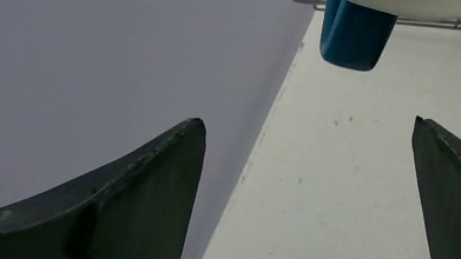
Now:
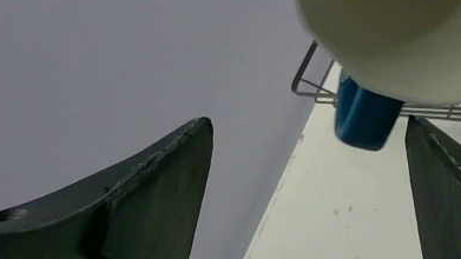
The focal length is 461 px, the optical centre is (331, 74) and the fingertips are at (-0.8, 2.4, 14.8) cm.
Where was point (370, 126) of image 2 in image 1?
[358, 44]
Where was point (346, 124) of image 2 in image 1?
[327, 42]
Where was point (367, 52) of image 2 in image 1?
out of view
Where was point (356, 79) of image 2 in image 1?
out of view
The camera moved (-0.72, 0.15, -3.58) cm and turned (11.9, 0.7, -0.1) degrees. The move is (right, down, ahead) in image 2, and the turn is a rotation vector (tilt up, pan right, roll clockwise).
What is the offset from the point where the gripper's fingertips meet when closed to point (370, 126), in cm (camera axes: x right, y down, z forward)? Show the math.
Match in image 1: (358, 44)
Lens distortion: small
With the camera's turn undone = (358, 44) rotated by (-11.9, -0.7, 0.1) degrees = (352, 140)
Shift in x = 352 − 370 = -18 px
Pixels from centre = 352 − 331 = 21 px
Depth = (focal length × move right − pixels from centre × move ahead) ÷ shift = (461 × (-0.72) − 21 × (-3.58)) ÷ (-18) = (-331.92 − (-75.18)) ÷ (-18) = -256.74 ÷ (-18) = 14.3 cm
Right of the camera = (x − centre x) × depth ÷ focal length = (370 − 331) × 14.3 ÷ 461 = 1.2 cm
Down from the camera = (y − centre y) × depth ÷ focal length = (126 − 74) × 14.3 ÷ 461 = 1.6 cm
Offset = (right, down, depth) − fingertips = (1.2, 1.6, 14.3) − (-0.8, 2.4, 14.8) = (2.0, -0.8, -0.5) cm
Is that point where the fingertips would close? maybe
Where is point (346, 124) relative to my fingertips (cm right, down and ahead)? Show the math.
Match in image 1: (327, 42)
Lens distortion: small
With the camera's turn undone = (327, 42) rotated by (-11.9, -0.7, 0.1) degrees = (321, 138)
Shift in x = 321 − 346 = -25 px
Pixels from centre = 321 − 331 = -10 px
Depth = (focal length × move right − pixels from centre × move ahead) ÷ shift = (461 × (-0.72) − (-10) × (-3.58)) ÷ (-25) = (-331.92 − 35.8) ÷ (-25) = -367.72 ÷ (-25) = 14.7 cm
Right of the camera = (x − centre x) × depth ÷ focal length = (346 − 331) × 14.7 ÷ 461 = 0.5 cm
Down from the camera = (y − centre y) × depth ÷ focal length = (124 − 74) × 14.7 ÷ 461 = 1.6 cm
Offset = (right, down, depth) − fingertips = (0.5, 1.6, 14.7) − (-0.8, 2.4, 14.8) = (1.3, -0.8, -0.1) cm
Is that point where the fingertips would close? maybe
